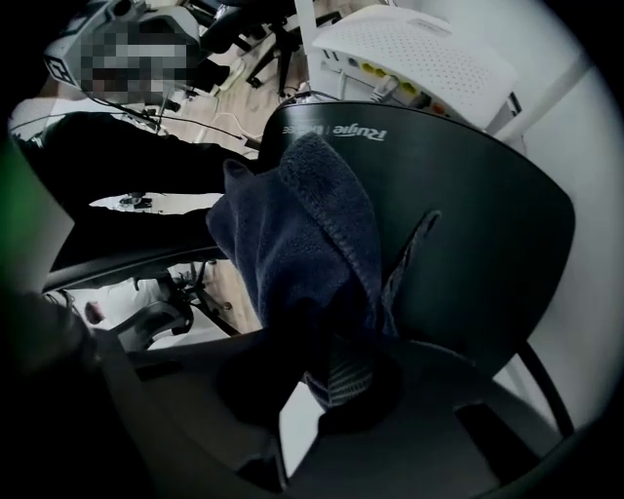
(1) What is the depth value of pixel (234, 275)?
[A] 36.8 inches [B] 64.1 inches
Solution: [A] 36.8 inches
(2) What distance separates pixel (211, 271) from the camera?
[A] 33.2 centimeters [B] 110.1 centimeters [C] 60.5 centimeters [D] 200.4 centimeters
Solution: [B] 110.1 centimeters
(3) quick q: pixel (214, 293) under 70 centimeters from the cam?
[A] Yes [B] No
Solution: [B] No
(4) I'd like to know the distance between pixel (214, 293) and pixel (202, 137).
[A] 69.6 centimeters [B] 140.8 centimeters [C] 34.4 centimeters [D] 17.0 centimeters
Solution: [B] 140.8 centimeters
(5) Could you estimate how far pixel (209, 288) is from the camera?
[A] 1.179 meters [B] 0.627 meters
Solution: [A] 1.179 meters
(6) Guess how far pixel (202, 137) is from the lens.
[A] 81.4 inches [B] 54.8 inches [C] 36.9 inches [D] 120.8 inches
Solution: [C] 36.9 inches
